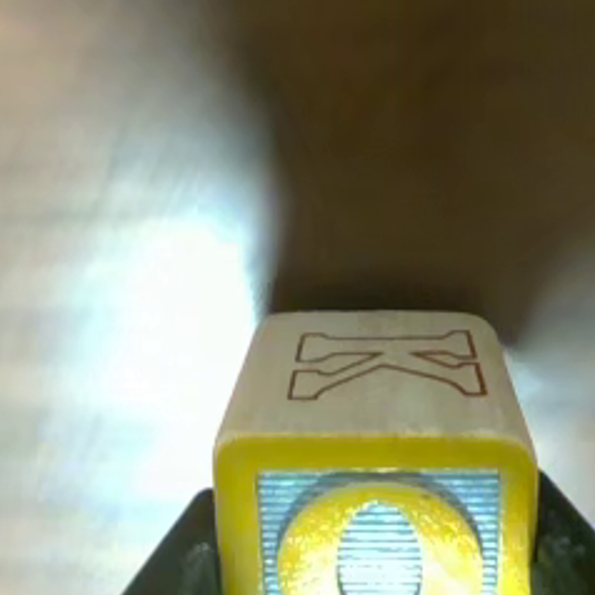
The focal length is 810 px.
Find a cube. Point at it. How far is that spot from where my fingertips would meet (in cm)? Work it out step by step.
Where the fingertips would meet: pixel (347, 546), depth ≈ 9.5 cm
Cube: pixel (376, 478), depth ≈ 7.7 cm
Forward = object depth − fingertip depth = 7.7 − 9.5 = -1.8 cm
Right of the fingertips ≈ 0.3 cm
Down from the fingertips ≈ -1.3 cm
Straight-line distance = √(forward² + right² + down²) = √((-1.8)² + 0.3² + (-1.3)²) = 2.2 cm
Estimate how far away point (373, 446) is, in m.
0.08
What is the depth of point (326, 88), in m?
0.09
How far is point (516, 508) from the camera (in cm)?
7.7
